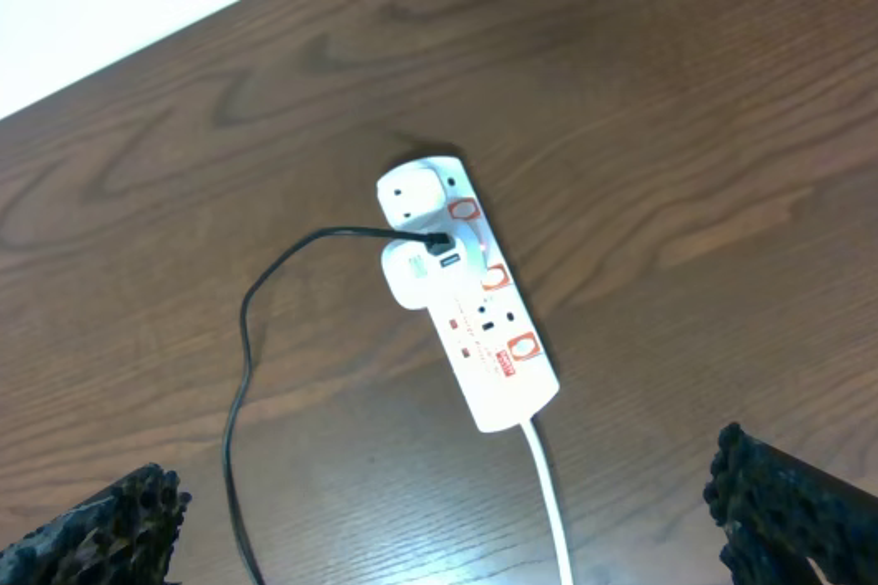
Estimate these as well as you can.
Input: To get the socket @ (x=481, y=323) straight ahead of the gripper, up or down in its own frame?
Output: down
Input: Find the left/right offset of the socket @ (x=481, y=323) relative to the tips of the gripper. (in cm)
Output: 4.0 centimeters right
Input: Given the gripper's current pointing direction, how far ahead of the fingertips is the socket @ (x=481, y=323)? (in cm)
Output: about 27.3 centimeters
